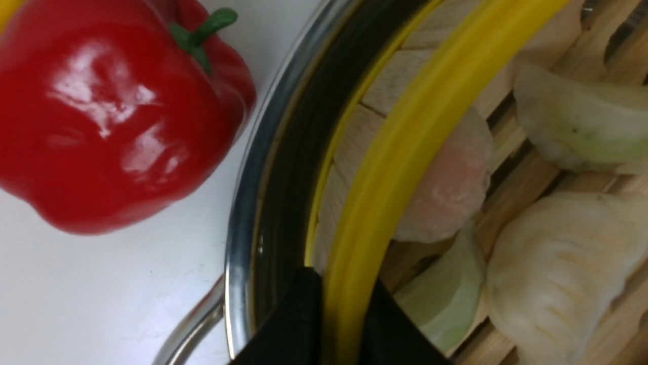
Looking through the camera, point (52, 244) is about 18.0 cm away.
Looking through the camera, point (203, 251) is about 18.8 cm away.
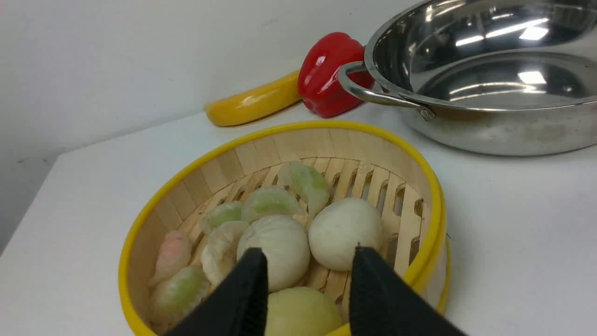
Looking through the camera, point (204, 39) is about 51.1 cm away.
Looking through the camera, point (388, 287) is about 9.1 cm away.
